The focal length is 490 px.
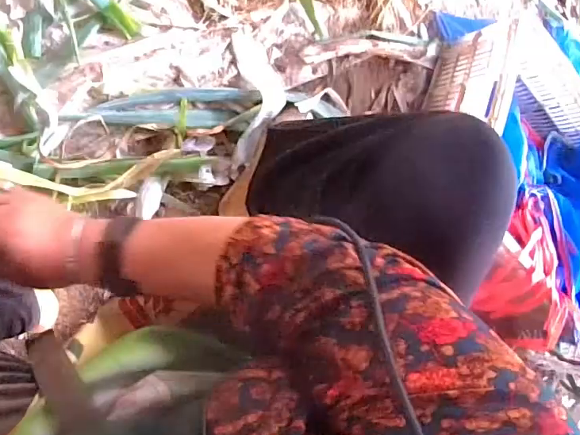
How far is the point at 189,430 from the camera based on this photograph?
251 millimetres

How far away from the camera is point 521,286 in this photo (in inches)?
29.37

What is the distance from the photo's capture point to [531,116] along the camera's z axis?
3.130ft

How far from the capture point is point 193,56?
72.9 cm

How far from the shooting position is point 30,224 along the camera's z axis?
36.4 cm

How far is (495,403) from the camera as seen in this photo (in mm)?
176

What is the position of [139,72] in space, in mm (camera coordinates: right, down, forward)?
(-218, -224, 695)

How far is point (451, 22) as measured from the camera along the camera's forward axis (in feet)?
3.17

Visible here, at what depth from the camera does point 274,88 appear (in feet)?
2.50

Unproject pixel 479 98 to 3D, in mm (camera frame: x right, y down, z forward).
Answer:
(339, -199, 783)

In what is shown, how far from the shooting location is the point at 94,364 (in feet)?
1.10
